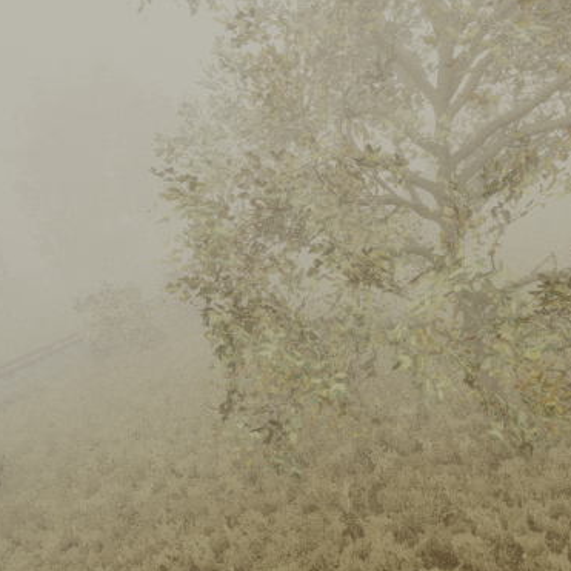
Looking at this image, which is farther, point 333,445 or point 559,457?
point 333,445

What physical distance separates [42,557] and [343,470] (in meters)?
6.16

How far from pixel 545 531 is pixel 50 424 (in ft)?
49.3

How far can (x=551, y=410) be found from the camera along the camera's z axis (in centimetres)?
604

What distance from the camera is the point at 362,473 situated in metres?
9.93

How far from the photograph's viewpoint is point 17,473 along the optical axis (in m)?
13.2

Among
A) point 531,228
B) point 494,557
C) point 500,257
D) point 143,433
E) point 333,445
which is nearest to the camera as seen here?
point 494,557

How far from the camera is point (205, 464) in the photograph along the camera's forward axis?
434 inches

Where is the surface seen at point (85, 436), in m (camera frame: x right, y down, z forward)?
(-5.77, 4.43, 14.37)

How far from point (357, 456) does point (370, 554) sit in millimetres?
3320

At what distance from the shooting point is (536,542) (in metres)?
6.82

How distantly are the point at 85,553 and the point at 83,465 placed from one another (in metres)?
3.76

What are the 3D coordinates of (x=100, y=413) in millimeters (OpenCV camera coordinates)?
(-5860, 4140, 15830)

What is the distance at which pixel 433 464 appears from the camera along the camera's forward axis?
8.60 meters

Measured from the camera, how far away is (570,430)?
9003 mm

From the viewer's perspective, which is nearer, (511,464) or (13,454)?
(511,464)

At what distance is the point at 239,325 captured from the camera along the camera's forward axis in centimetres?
691

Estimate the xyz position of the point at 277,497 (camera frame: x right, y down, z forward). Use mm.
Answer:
(-132, 4143, 9309)

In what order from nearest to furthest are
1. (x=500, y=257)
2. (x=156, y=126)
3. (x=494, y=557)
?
1. (x=494, y=557)
2. (x=500, y=257)
3. (x=156, y=126)

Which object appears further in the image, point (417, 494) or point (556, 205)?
point (556, 205)

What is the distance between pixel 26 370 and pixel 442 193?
1958 centimetres

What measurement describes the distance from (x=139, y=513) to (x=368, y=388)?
606 centimetres

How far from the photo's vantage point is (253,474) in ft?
36.0
